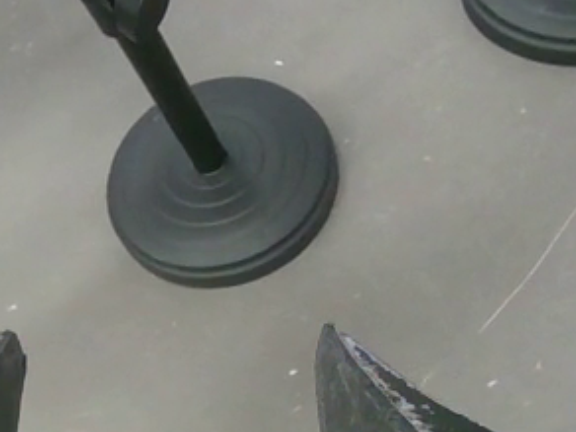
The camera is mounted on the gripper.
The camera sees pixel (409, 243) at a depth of 34.7 centimetres.
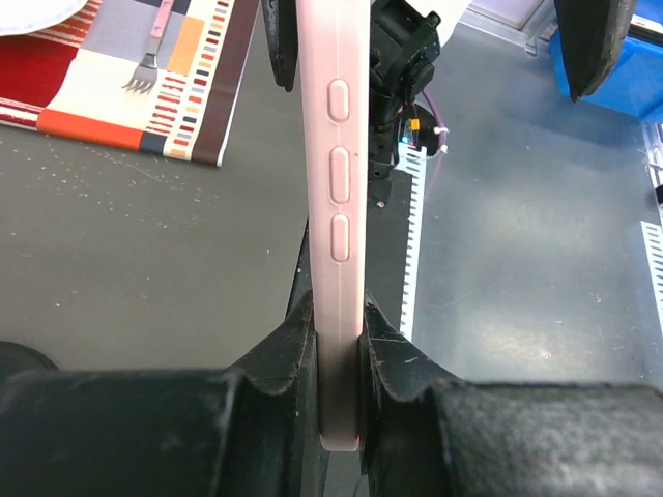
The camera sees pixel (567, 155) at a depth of 59.3 centimetres.
